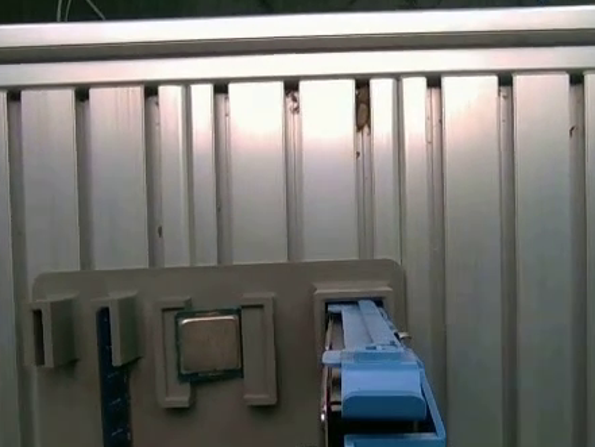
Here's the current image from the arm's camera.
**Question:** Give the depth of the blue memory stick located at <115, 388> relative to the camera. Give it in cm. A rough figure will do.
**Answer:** 29

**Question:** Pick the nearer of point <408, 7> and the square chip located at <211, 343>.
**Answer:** square chip located at <211, 343>

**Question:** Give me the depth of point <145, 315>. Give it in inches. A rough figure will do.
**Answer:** 12

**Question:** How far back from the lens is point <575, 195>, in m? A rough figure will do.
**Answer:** 0.29

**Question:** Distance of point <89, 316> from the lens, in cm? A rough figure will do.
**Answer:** 30

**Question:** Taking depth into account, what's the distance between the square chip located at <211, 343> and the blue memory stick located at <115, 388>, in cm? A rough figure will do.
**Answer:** 6

